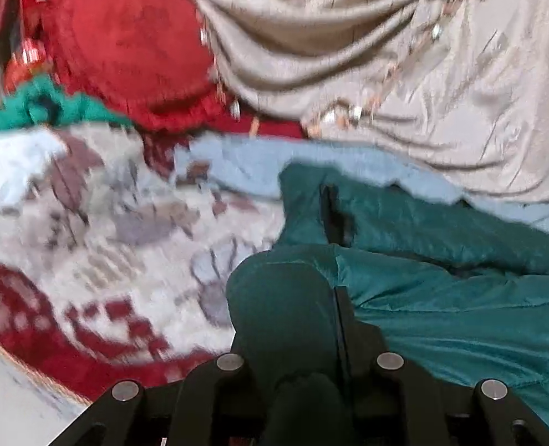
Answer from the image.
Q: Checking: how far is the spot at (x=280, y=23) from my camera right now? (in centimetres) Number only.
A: 56.4
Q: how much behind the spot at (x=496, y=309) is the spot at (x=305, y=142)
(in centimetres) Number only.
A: 43.2
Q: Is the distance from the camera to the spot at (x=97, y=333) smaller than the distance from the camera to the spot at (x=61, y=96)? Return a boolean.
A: true
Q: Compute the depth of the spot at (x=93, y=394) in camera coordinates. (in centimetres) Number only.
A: 23.7
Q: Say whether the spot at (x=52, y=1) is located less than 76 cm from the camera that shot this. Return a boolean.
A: true
